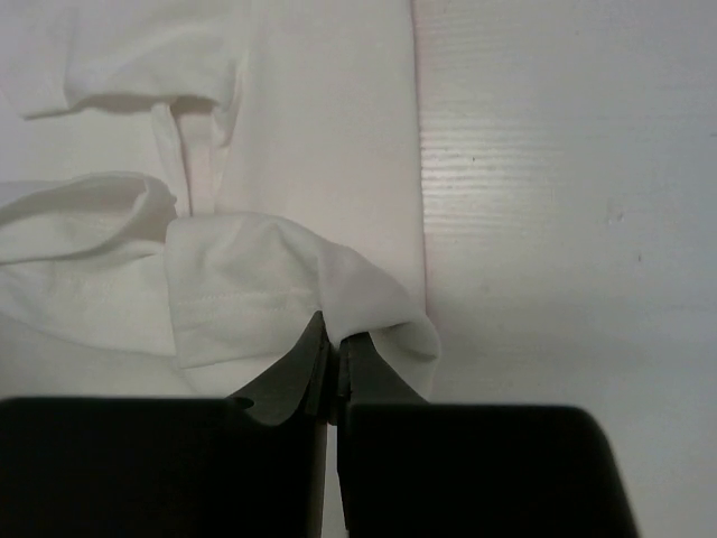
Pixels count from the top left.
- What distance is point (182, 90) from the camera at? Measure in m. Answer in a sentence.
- It's roughly 0.235 metres from the lens.
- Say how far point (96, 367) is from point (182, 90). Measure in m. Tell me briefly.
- ~0.169 metres
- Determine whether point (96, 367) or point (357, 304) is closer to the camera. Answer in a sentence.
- It's point (357, 304).
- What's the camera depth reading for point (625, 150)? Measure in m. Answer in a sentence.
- I'd say 0.216 metres.
